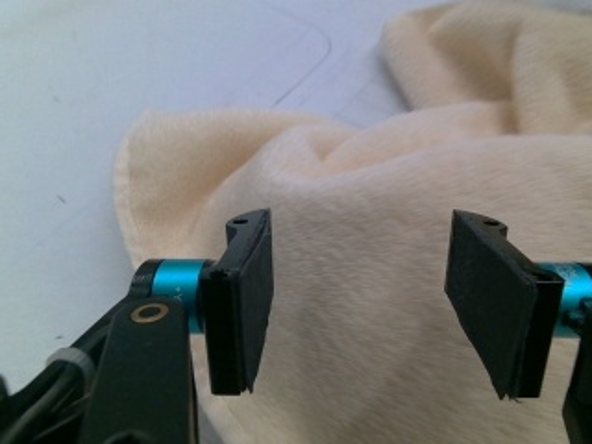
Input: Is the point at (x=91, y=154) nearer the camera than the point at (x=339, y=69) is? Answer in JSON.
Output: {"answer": true}
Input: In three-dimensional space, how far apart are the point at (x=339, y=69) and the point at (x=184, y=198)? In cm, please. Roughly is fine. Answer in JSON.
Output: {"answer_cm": 13}
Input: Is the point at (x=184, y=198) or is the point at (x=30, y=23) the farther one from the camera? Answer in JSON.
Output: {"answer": "point at (x=30, y=23)"}
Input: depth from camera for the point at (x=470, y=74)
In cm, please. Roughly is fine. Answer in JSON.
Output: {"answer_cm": 23}
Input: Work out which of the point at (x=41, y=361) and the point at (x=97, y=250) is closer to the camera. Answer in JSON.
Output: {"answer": "point at (x=41, y=361)"}
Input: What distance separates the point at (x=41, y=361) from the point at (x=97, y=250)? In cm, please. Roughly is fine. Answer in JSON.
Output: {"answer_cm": 5}
